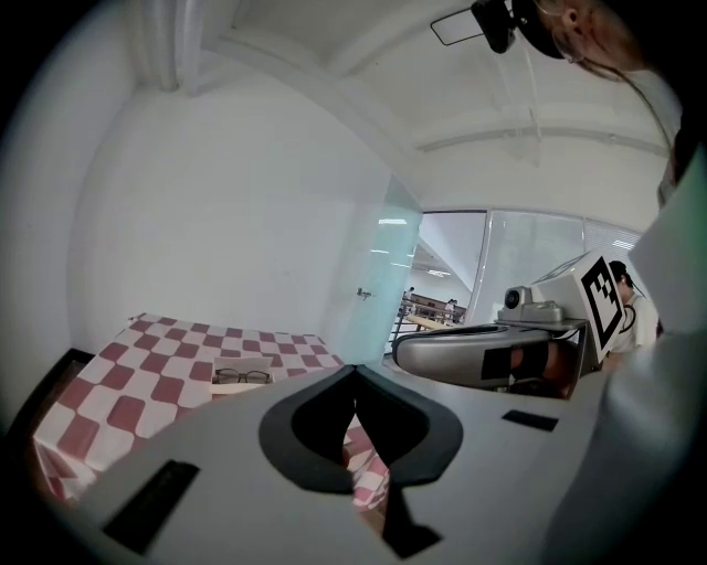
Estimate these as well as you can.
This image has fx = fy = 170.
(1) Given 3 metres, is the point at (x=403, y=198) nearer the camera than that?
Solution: yes
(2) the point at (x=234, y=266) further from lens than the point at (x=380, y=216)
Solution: no
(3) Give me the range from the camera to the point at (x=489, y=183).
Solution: 1.54 metres
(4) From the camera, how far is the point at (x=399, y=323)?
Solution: 2.93 metres
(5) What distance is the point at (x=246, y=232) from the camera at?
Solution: 1.02 metres
